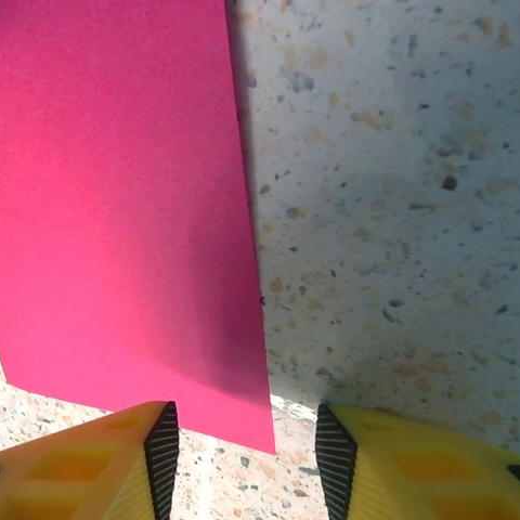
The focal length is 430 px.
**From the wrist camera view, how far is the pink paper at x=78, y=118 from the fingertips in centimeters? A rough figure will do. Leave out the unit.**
7

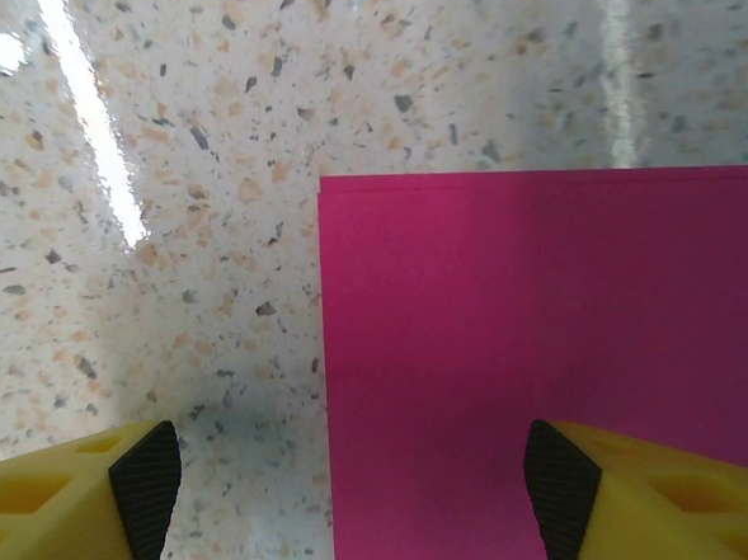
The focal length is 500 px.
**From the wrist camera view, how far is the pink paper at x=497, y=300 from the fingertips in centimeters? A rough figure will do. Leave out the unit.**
4

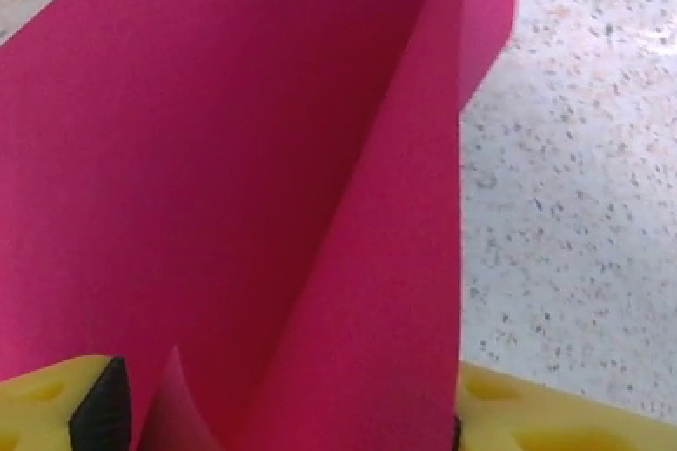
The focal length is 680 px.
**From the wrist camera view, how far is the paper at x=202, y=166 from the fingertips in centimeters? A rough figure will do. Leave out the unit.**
7

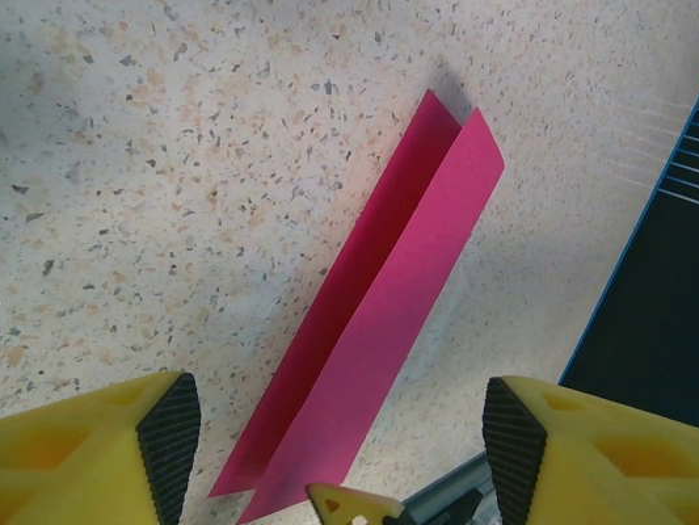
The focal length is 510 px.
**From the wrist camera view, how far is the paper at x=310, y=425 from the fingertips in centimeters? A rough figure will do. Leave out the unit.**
14

